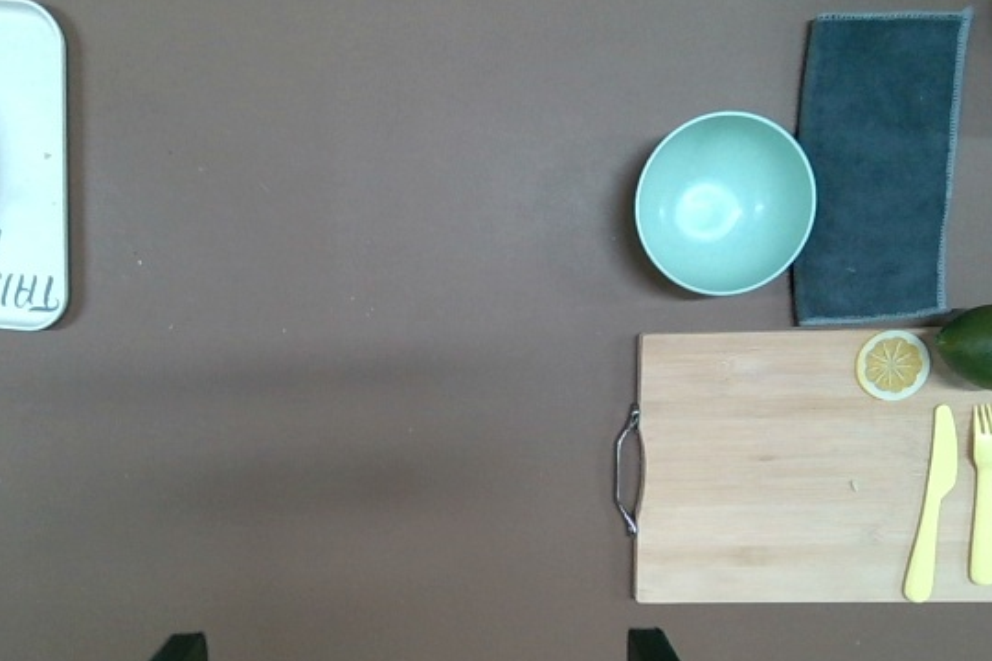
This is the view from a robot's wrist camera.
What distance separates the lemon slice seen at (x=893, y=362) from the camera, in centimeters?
Close to 57.9 cm.

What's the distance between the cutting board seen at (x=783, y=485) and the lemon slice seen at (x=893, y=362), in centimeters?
13.4 cm

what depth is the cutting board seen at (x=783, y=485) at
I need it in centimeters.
Close to 60.2 cm.

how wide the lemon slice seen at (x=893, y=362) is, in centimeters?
My estimate is 6.0 cm.

